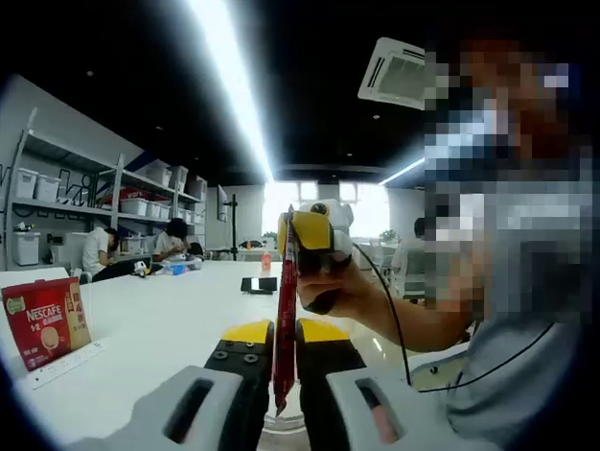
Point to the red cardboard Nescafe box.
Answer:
[46,322]

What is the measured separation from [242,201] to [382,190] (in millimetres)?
3909

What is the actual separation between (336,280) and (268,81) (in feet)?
7.652

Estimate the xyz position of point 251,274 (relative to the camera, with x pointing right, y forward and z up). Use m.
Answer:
(-0.321, 1.293, -0.329)

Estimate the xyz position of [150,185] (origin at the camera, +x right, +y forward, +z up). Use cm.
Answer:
(-233.4, 250.4, 63.8)

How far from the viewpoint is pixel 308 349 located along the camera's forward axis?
0.250 ft

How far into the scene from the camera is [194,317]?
1.752 ft

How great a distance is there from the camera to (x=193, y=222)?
3.996 meters

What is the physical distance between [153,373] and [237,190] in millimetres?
5490

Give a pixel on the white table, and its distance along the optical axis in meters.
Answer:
(164,331), 0.397 meters

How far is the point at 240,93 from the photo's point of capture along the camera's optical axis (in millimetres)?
1825

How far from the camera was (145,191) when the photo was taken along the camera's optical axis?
109.63 inches

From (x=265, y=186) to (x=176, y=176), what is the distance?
259.3 centimetres

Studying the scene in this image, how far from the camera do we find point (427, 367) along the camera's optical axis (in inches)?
14.14

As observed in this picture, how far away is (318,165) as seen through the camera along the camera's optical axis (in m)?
4.596

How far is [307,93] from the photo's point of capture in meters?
2.066

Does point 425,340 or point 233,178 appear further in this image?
point 233,178

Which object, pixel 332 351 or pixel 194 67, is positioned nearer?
pixel 332 351

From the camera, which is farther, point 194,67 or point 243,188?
point 243,188

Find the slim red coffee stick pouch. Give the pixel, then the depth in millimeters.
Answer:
[286,321], 101 millimeters

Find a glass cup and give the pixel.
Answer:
(279, 425)
